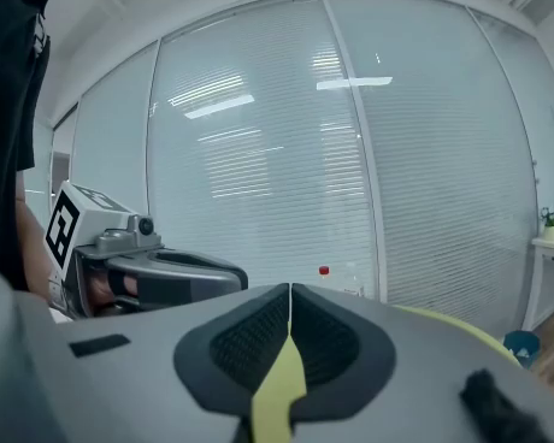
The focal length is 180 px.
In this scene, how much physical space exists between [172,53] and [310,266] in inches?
57.91

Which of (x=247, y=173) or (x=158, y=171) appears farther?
(x=158, y=171)

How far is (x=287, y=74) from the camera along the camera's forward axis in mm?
674

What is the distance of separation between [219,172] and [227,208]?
0.556 ft

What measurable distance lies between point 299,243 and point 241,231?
0.261 m

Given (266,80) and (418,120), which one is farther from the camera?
(266,80)

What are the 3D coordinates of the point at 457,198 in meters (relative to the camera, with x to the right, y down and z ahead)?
(0.797, -0.078, 0.590)

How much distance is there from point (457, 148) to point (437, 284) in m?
0.635

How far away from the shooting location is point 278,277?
2.651ft

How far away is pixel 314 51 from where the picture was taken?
0.630 m

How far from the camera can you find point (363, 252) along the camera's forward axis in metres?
0.724

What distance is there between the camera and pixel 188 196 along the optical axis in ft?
2.772

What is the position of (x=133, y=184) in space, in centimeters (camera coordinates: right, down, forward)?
(-83.8, -18.7, 89.8)

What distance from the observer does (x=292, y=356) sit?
0.499 metres

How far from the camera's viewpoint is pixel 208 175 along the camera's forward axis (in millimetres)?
809

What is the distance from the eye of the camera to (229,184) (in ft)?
2.612

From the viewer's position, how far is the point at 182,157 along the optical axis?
0.826m

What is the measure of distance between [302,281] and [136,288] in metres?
0.740

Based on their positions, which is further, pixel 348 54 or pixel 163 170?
pixel 163 170

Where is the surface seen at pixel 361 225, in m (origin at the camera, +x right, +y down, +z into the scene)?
(0.351, 0.024, 0.711)

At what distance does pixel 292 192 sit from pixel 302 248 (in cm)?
24.5
